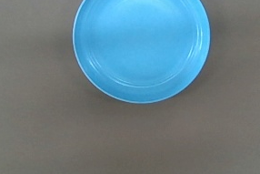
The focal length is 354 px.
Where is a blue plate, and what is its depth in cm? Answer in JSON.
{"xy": [141, 36], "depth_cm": 52.3}
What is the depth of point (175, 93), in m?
0.52
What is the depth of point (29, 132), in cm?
56.3
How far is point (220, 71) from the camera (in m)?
0.54
